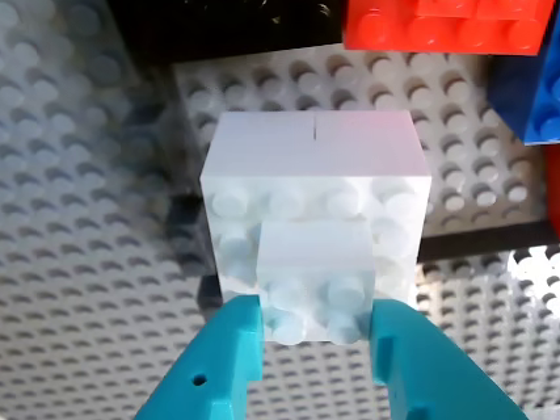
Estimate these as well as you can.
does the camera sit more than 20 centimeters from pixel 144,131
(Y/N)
N
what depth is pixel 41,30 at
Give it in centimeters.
Close to 9.0 centimeters.
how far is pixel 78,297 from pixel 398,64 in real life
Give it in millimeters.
Just about 108 millimeters.
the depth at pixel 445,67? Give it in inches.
3.7 inches from the camera.
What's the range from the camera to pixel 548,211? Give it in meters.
Pixel 548,211 sits about 0.114 meters away.
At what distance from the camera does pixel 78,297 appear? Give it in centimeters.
Roughly 13.6 centimeters from the viewpoint.
